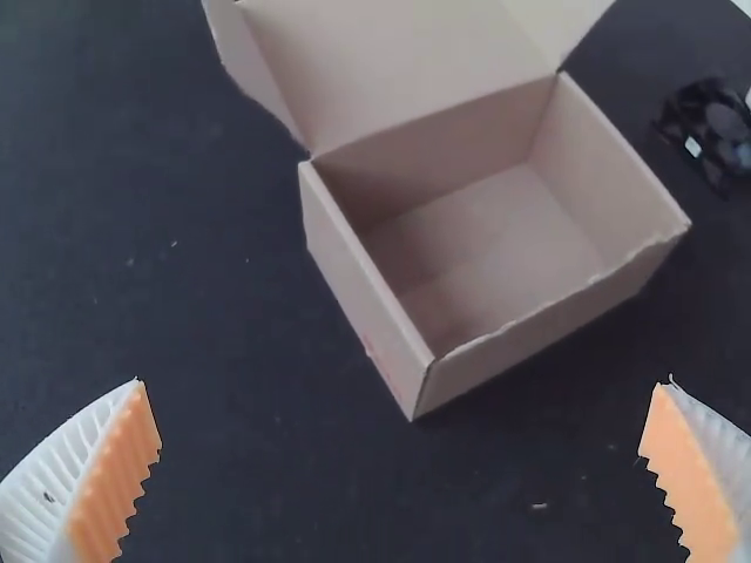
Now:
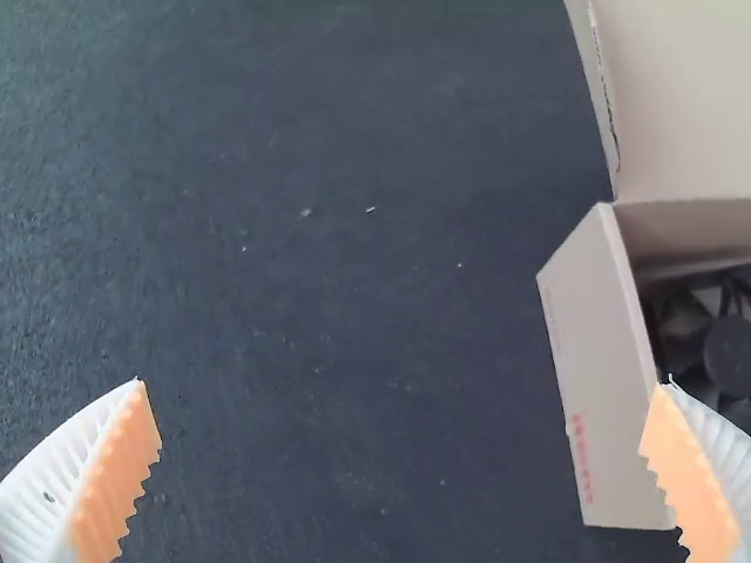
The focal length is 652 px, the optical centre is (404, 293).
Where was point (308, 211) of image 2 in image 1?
[131, 260]
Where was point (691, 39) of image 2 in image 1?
[362, 18]
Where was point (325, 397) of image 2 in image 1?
[174, 385]
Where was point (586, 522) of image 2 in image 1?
[409, 420]
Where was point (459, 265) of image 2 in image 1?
[247, 260]
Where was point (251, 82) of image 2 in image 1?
[74, 186]
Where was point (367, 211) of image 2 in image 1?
[172, 246]
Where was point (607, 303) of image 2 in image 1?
[330, 230]
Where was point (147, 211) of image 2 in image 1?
[26, 300]
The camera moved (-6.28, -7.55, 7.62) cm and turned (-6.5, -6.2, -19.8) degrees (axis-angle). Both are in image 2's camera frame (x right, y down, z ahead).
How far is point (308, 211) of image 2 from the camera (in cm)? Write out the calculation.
Same point in image 1: (131, 260)
Lens distortion: too large to triangulate
Estimated depth ~ 31.9 cm
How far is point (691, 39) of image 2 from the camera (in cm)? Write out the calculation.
Same point in image 1: (362, 18)
Lens distortion: too large to triangulate
Estimated depth ~ 26.1 cm
